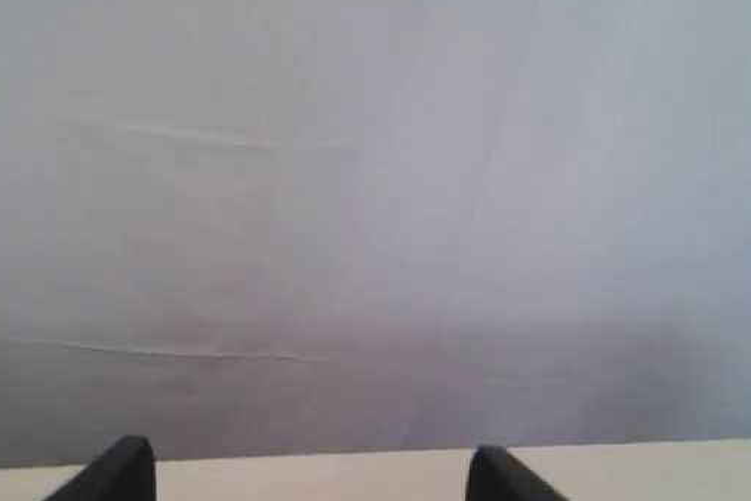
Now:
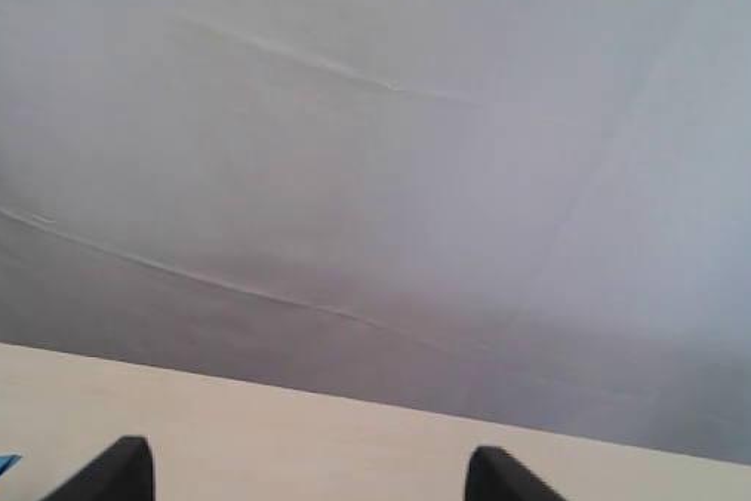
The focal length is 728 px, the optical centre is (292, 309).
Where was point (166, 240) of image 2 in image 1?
[99, 323]
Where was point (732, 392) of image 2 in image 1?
[656, 363]
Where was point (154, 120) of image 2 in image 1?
[65, 214]
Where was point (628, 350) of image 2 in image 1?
[554, 343]
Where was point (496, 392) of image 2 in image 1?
[443, 404]
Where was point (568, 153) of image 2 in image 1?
[459, 178]
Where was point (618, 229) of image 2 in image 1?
[520, 237]
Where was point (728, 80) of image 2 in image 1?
[588, 90]
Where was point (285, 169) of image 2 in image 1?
[201, 237]
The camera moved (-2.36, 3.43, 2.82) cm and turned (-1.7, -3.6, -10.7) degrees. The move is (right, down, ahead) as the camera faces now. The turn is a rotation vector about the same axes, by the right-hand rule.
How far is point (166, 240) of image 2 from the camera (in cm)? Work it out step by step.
Match in image 1: (99, 323)
Lens distortion: small
Corrected for the turn = (99, 323) rotated by (1.7, 3.6, 10.7) degrees = (150, 270)
Disparity in y = 270 - 240 = 30 px
Pixels from centre = 270 - 309 = -39 px
Depth = (focal length × move down - pixels from centre × move ahead) / disparity = (728 × 3.43 - (-39) × 2.82) / 30 = (2497.04 - (-109.98)) / 30 = 2607.02 / 30 = 86.9 cm
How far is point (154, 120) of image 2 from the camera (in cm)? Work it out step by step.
Match in image 1: (65, 214)
Lens distortion: small
Corrected for the turn = (65, 214) rotated by (1.7, 3.6, 10.7) degrees = (136, 158)
Disparity in y = 158 - 120 = 38 px
Pixels from centre = 158 - 309 = -151 px
Depth = (focal length × move down - pixels from centre × move ahead) / disparity = (728 × 3.43 - (-151) × 2.82) / 38 = (2497.04 - (-425.82)) / 38 = 2922.86 / 38 = 76.9 cm
